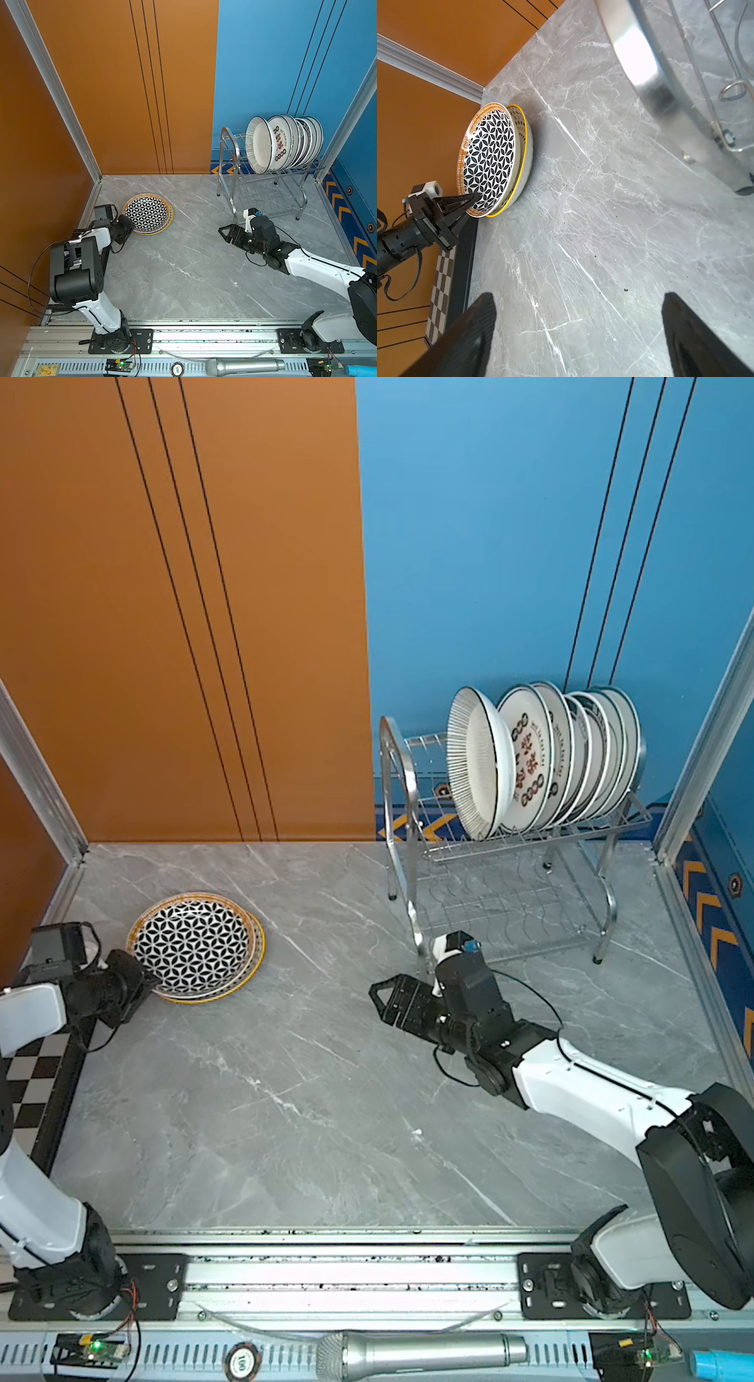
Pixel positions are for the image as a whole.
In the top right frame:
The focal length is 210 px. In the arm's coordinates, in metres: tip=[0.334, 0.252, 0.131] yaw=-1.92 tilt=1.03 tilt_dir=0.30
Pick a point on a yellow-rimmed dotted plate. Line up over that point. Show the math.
Yellow-rimmed dotted plate: at (523, 143)
Where the gripper would land: (685, 281)
Offset right in the image ≈ -0.218 m
Offset up in the image ≈ 0.177 m
Image right, in the arm's axes = (cos(yaw), sin(yaw)) = (cos(-1.92), sin(-1.92)) = (-0.342, -0.940)
Image up, in the arm's axes = (-sin(yaw), cos(yaw)) = (0.940, -0.342)
Move = offset right × image right + offset up × image up = -0.218 × (-0.342, -0.940) + 0.177 × (0.940, -0.342) = (0.241, 0.144) m
Target = tip + move = (0.334, 0.252) + (0.241, 0.144) = (0.575, 0.396) m
Length of the move = √(0.241² + 0.144²) = 0.281 m
Lined up before the move (within 0.02 m)? 0.281 ≥ 0.02, so no
